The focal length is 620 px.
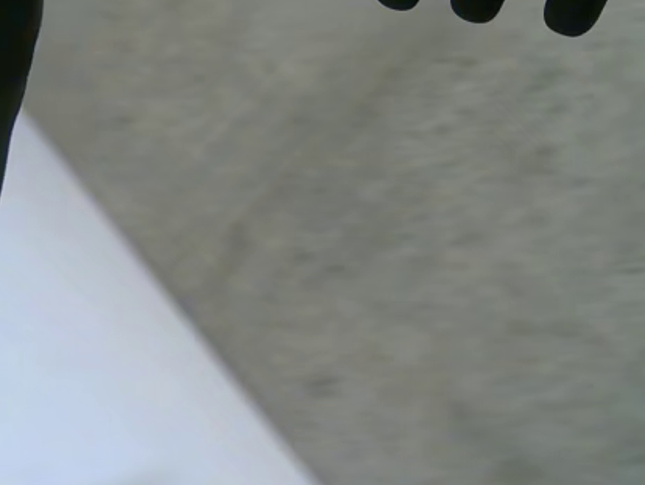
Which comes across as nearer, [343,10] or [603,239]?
[603,239]

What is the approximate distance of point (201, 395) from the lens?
62.0cm

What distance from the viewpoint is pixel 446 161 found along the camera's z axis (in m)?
0.647

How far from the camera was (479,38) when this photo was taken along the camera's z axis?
2.162 feet

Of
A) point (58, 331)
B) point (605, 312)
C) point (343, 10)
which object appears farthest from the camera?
point (343, 10)

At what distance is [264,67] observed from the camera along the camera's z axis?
72.4cm

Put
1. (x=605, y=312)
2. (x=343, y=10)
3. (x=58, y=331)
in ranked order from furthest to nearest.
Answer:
(x=343, y=10), (x=605, y=312), (x=58, y=331)

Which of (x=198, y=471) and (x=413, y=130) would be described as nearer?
(x=198, y=471)

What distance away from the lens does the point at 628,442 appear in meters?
0.562

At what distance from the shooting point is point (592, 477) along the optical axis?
56.5 centimetres

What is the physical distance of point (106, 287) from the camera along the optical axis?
63.3 cm

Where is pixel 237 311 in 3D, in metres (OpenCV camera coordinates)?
(-0.095, 0.076, 0.683)

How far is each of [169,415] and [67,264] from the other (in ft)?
0.621

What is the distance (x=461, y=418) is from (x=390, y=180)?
0.821 feet

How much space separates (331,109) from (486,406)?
0.352 m

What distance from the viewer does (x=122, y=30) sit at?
0.792 metres

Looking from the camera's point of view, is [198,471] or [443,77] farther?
[443,77]

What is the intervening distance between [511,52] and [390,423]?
402mm

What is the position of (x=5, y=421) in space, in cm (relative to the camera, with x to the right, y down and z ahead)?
(-19.4, 11.0, 36.8)

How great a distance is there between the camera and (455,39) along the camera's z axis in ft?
2.184

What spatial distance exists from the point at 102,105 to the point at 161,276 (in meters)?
0.248

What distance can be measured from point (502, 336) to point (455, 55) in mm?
299

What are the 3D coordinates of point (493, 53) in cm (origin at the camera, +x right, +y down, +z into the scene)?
(18.0, -20.0, 65.2)
